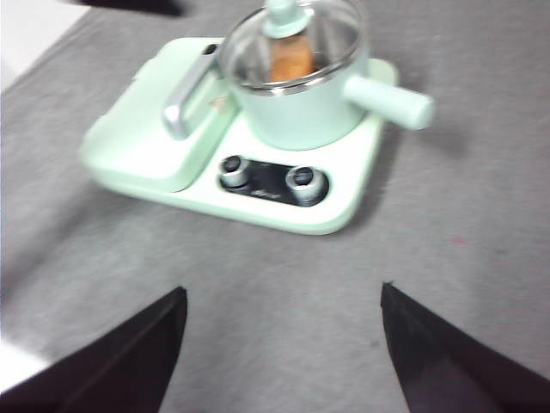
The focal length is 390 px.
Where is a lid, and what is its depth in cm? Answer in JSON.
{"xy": [254, 34], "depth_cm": 42.6}
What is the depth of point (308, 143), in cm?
42.6
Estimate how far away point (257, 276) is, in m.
0.420
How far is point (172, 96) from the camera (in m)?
0.438
